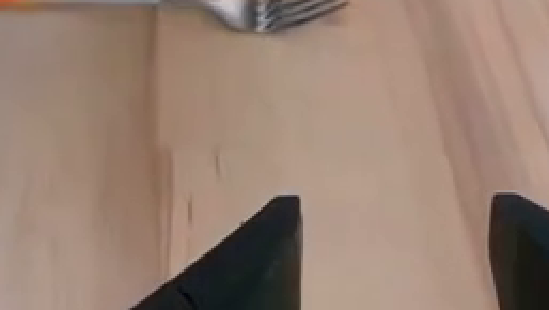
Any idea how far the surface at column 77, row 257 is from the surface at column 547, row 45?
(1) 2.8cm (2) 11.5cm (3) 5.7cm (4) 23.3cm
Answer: (4) 23.3cm
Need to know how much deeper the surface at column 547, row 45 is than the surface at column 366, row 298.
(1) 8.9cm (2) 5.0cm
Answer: (1) 8.9cm
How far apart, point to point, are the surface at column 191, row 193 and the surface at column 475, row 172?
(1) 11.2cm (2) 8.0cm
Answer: (1) 11.2cm
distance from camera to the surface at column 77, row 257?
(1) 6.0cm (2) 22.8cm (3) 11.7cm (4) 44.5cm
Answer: (2) 22.8cm
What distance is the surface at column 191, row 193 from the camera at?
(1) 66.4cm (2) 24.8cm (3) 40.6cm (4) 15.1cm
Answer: (2) 24.8cm
